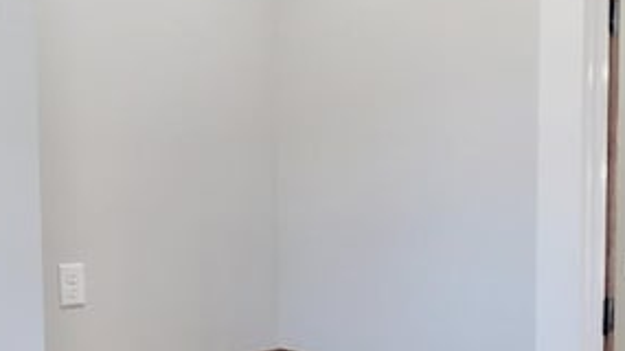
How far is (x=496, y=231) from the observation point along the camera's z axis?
1.75 metres

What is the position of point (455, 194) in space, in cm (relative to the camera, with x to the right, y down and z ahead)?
(39, 7, 184)

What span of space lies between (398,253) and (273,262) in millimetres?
544

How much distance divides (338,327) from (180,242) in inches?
24.8

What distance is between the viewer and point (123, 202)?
179 centimetres

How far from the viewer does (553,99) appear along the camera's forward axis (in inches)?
65.1

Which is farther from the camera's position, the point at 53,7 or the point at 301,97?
the point at 301,97

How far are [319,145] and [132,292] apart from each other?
85cm

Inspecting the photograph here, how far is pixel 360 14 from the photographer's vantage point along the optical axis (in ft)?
6.95

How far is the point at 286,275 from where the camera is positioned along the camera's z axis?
227 centimetres

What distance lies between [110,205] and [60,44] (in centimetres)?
49

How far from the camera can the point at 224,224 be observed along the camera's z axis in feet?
6.96

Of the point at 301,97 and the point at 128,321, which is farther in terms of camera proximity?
the point at 301,97

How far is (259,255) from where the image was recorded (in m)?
2.24

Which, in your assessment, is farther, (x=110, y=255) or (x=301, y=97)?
(x=301, y=97)

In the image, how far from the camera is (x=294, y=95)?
2297mm

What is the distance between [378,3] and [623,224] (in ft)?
6.32

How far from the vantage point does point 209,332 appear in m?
2.02

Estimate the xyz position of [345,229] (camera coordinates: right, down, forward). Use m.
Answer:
(0.10, 0.19, 2.09)

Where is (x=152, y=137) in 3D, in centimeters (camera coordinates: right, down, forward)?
(-53, -13, 190)

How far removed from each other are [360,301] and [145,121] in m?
0.93
